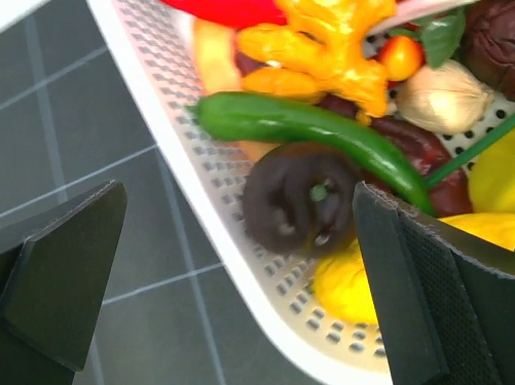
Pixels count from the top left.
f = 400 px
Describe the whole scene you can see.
A white basket with small holes holds a colourful mix of what look like vegetables, in green, yellow, orange, red, brown and dark purple. It sits on a dark grey tiled surface with lighter lines between the tiles. Two dark gripper fingers reach in from the left and right edges of the view.
Is the white basket seen at (183, 143) left or right of the gripper, and by how much? In metres, please.
Left by 0.032 metres.
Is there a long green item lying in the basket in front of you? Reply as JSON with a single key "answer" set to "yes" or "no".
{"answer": "yes"}
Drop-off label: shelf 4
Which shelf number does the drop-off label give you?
The label gives shelf 4.
fingertips to the white basket seen at (183, 143), forward component along the gripper's pointing direction only? In metres, please.
0.066 metres.
